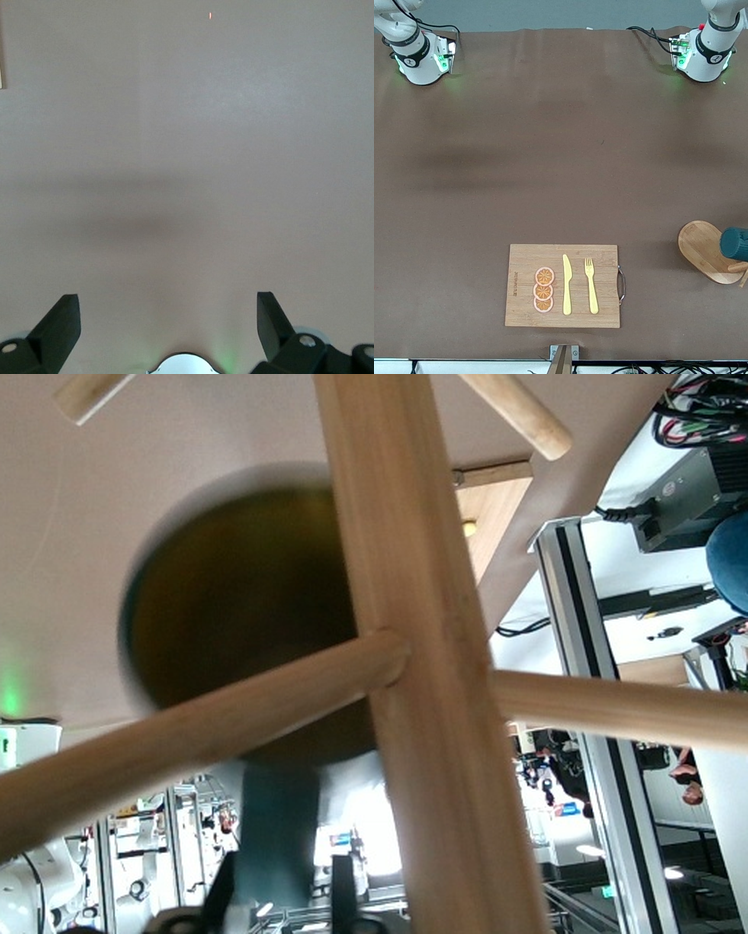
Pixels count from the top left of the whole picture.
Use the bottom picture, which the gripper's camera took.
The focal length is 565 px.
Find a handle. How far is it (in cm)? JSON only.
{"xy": [275, 820], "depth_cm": 13.0}
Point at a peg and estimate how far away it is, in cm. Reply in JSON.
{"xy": [145, 761], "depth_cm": 7.5}
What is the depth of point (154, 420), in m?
0.367
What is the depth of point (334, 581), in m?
0.157
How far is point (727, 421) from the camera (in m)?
0.434
